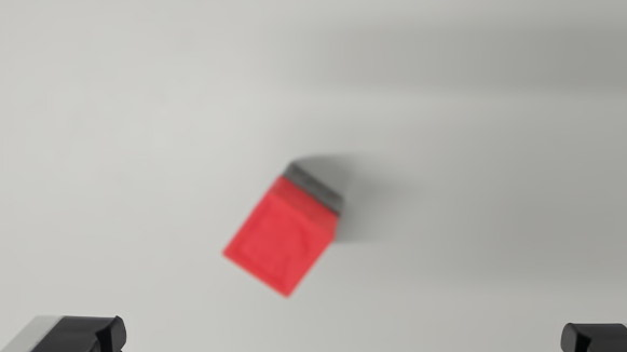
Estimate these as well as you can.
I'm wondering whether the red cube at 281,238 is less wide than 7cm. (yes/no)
yes
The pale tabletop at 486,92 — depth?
44.2cm
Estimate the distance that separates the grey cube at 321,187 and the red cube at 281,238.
9.6cm
